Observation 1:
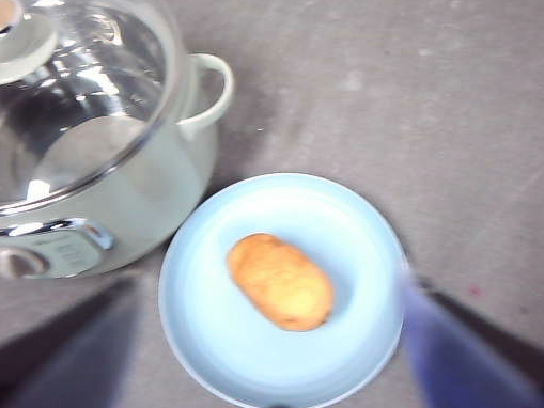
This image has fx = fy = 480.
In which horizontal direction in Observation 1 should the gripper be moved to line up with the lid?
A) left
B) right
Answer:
A) left
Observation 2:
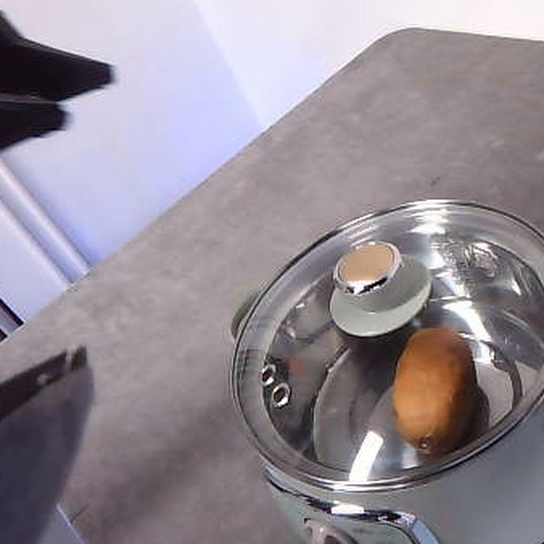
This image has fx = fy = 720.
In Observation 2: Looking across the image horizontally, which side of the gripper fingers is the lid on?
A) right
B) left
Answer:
A) right
